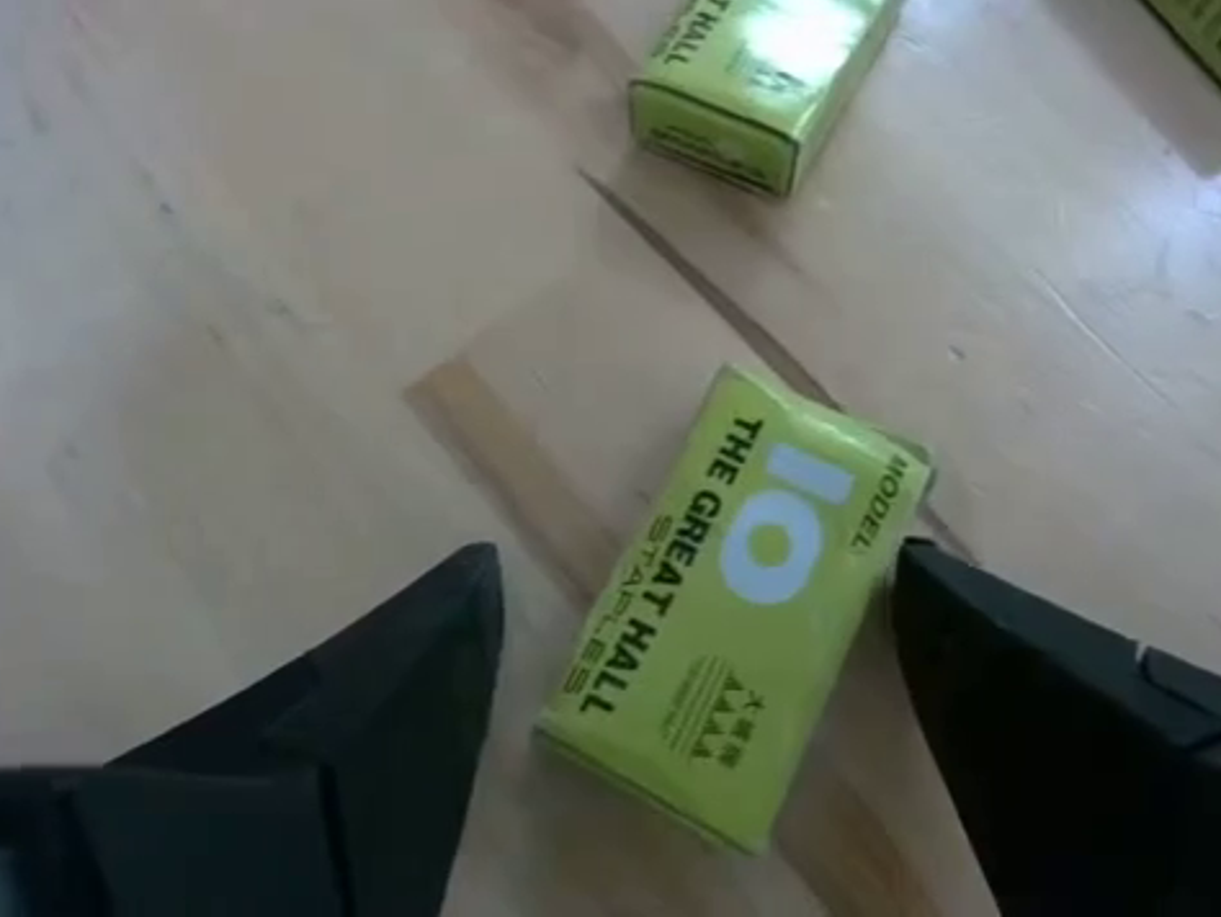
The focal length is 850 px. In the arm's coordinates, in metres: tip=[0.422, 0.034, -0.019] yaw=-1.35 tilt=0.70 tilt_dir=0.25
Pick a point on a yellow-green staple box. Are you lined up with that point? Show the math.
Yellow-green staple box: pixel (740, 606)
Spot straight below the gripper: (719, 591)
Error right in the picture ≈ 0.001 m
Error up in the picture ≈ -0.005 m
Picture right, in the arm's axes = (cos(yaw), sin(yaw)) = (cos(-1.35), sin(-1.35)) = (0.219, -0.976)
Picture up, in the arm's axes = (-sin(yaw), cos(yaw)) = (0.976, 0.219)
Move = error right · picture right + error up · picture up = 0.001 · (0.219, -0.976) + (-0.005) · (0.976, 0.219) = (-0.005, -0.002) m
Goal = tip + move = (0.422, 0.034) + (-0.005, -0.002) = (0.417, 0.032) m
Length of the move = √((-0.005)² + (-0.002)²) = 0.005 m
Lined up (within 0.02 m)? 0.005 < 0.02, so yes
